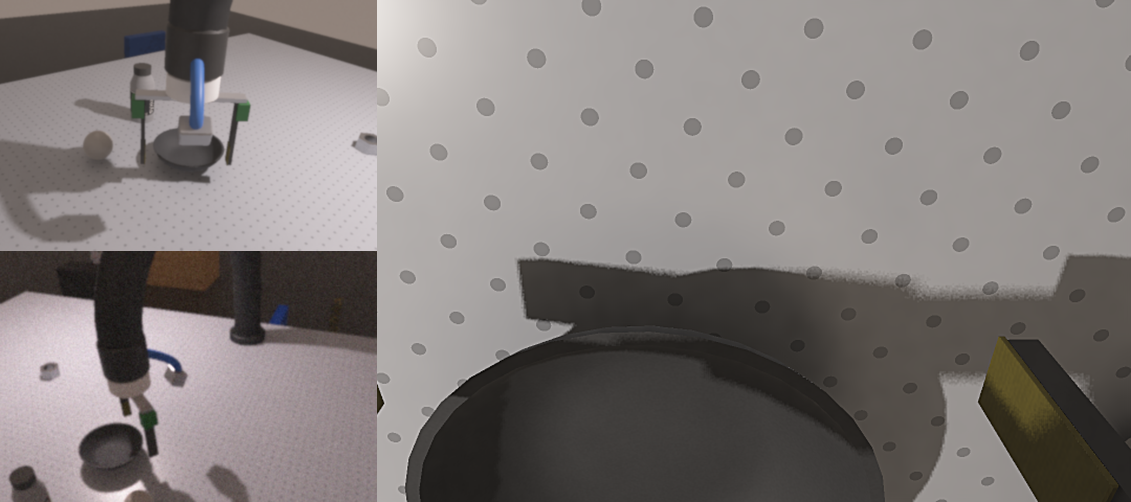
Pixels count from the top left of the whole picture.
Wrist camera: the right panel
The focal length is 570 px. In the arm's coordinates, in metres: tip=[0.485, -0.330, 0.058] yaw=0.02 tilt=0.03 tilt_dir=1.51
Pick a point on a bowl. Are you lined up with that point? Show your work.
Bowl: pixel (641, 428)
Where the gripper would land: (678, 346)
Gap right in the picture ≈ -0.011 m
Gap up in the picture ≈ -0.042 m
Picture right, in the arm's axes = (cos(yaw), sin(yaw)) = (cos(0.02), sin(0.02)) = (1.000, 0.020)
Picture up, in the arm's axes = (-sin(yaw), cos(yaw)) = (-0.020, 1.000)
Move = gap right × picture right + gap up × picture up = -0.011 × (1.000, 0.020) + (-0.042) × (-0.020, 1.000) = (-0.010, -0.042) m
Target = tip + move = (0.485, -0.330) + (-0.010, -0.042) = (0.475, -0.372) m
Length of the move = √((-0.010)² + (-0.042)²) = 0.043 m
Lined up (within 0.02 m)? 0.043 ≥ 0.02, so no
